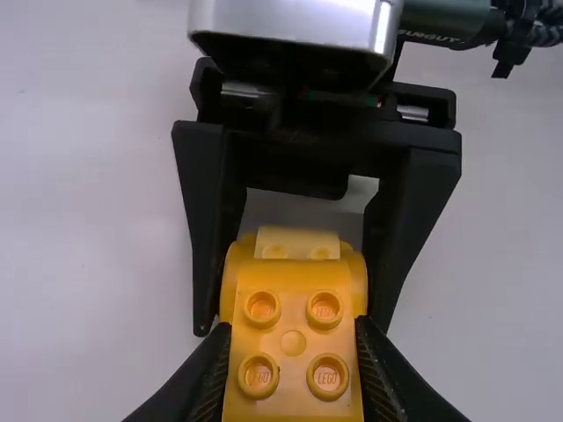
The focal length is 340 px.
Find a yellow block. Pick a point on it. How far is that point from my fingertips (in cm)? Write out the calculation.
Where the fingertips would meet: pixel (290, 338), depth ≈ 9.5 cm
Yellow block: pixel (294, 289), depth ≈ 9.2 cm
Ahead = object depth − fingertip depth = 9.2 − 9.5 = -0.3 cm
Right of the fingertips ≈ 0.1 cm
Down from the fingertips ≈ -1.4 cm
Total distance = √(ahead² + right² + down²) = √((-0.3)² + 0.1² + (-1.4)²) = 1.4 cm
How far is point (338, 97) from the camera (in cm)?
11.8
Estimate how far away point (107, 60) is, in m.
0.263
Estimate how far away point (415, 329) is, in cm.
15.0
